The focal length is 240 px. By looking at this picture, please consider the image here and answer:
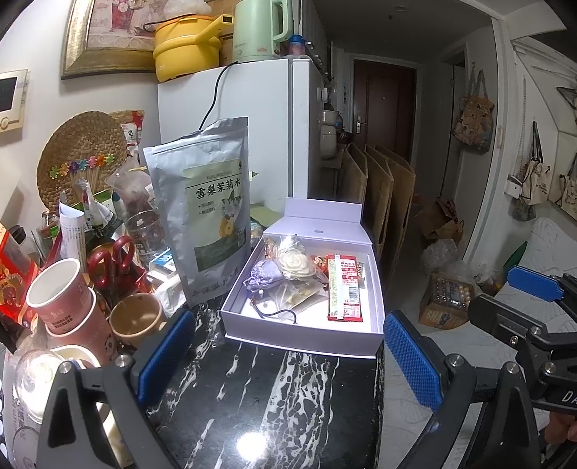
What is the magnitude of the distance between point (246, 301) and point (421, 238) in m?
2.05

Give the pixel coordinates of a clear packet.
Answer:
(299, 295)

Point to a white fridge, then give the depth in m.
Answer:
[257,126], 0.595 m

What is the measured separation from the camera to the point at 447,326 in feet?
3.52

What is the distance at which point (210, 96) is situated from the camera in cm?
57.0

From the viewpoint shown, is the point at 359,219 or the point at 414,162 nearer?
the point at 359,219

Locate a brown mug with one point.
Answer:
(135,322)

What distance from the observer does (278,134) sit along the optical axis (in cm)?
59.4

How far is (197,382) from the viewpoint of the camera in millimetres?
246

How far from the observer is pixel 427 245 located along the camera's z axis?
5.514 ft

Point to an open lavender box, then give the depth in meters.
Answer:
(311, 338), 0.282 meters

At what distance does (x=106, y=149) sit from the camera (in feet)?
1.29

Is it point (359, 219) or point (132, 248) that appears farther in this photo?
point (359, 219)

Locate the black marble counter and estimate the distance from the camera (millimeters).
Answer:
[273, 405], 227 millimeters

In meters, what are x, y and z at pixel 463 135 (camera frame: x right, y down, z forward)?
(1.281, -0.738, 1.251)

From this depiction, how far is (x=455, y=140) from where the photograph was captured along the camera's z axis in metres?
1.86

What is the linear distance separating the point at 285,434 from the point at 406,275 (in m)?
1.62

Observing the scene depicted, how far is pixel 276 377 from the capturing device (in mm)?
264

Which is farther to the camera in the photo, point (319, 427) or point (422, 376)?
point (319, 427)

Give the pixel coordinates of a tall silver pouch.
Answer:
(207,210)

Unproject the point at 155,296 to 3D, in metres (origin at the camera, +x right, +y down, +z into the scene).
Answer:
(-0.188, 0.086, 0.284)

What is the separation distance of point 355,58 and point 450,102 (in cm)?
141.0

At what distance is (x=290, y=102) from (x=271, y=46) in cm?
19.4
